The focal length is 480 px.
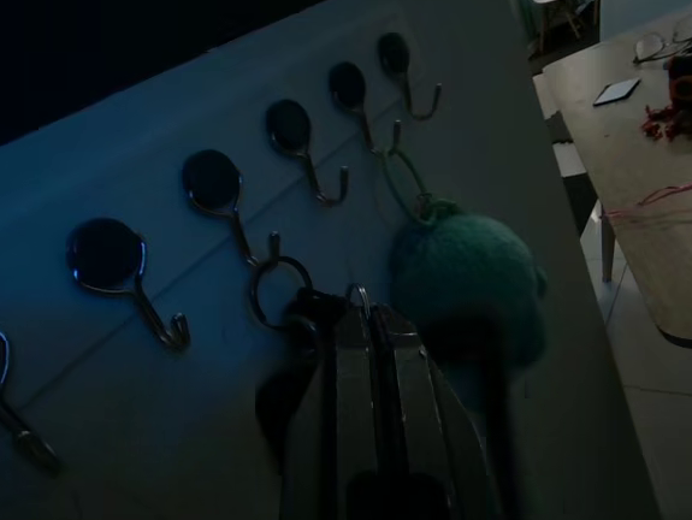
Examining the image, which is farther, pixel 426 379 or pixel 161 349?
pixel 161 349

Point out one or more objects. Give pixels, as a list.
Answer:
- ring (278,291)

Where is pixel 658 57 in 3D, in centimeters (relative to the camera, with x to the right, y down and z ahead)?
(60.5, -39.2, 93.8)

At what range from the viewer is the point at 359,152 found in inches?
8.64

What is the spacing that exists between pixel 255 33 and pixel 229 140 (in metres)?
0.05

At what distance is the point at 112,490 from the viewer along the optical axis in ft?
0.42

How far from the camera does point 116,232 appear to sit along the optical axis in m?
0.13

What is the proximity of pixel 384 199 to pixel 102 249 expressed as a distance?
13.5 cm

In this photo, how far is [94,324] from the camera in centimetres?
12.9

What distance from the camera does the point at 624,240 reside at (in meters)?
0.59

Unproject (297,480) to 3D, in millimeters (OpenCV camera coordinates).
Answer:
(-7, 32, 69)

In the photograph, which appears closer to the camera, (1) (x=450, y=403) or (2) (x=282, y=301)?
(1) (x=450, y=403)

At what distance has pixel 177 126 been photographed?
0.15 metres

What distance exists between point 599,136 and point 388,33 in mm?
715

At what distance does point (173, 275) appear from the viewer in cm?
14.7

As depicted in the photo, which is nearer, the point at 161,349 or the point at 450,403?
the point at 450,403

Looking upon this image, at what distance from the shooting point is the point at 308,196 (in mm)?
194

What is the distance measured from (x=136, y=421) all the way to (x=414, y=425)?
0.10m
